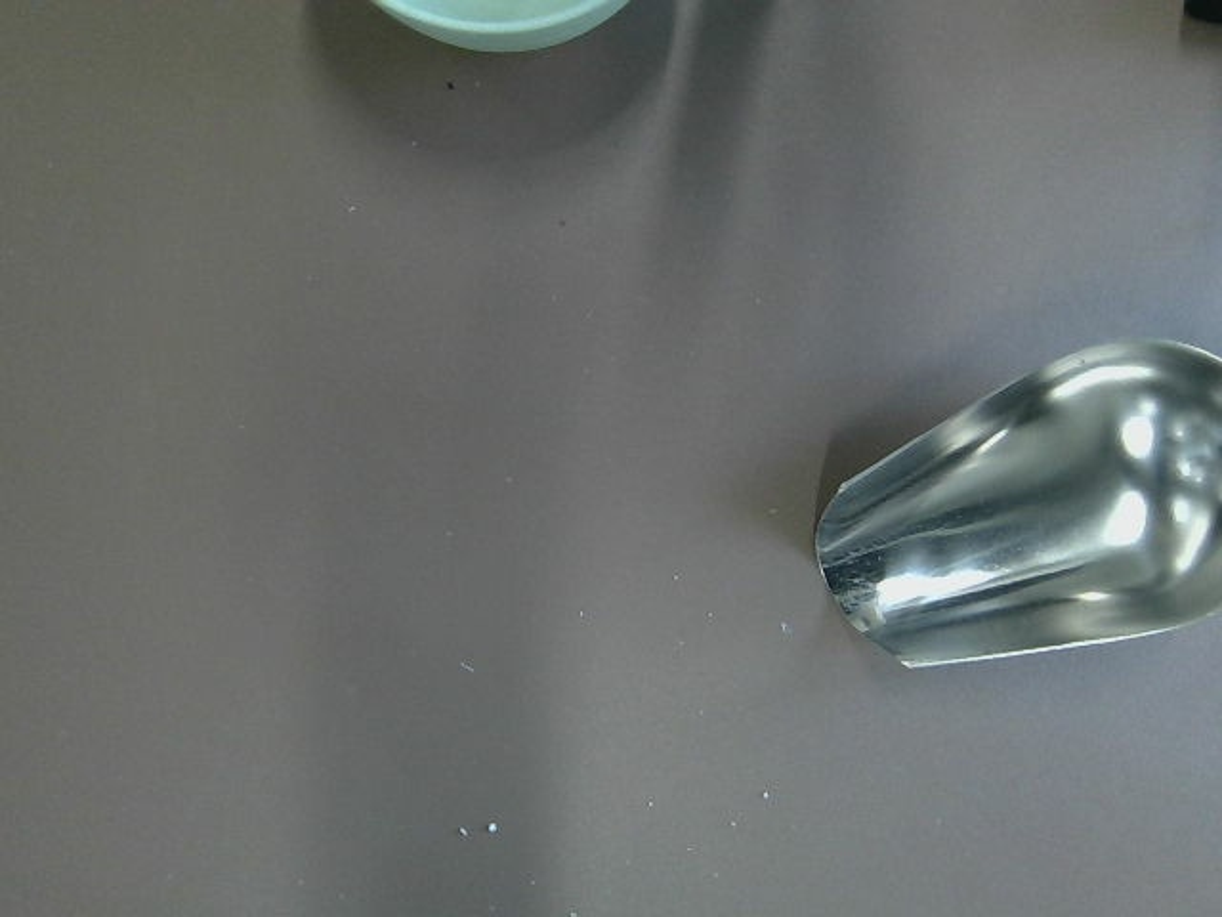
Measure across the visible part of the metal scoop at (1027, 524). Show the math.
Real span: about 9.6 cm
Endpoints: (1008, 384), (1045, 651)
Span in the image = sqrt((1045 - 1008)^2 + (651 - 384)^2) = 270 px
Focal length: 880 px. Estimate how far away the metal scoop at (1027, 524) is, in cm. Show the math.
Distance from the camera = focal length * real span / span in the image = 880 * 9.6 / 270 = 31.3 cm
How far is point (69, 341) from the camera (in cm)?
32.8
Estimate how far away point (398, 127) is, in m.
0.33
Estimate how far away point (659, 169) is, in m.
0.33
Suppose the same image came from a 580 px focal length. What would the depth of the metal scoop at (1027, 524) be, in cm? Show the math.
Distance from the camera = focal length * real span / span in the image = 580 * 9.6 / 270 = 20.6 cm
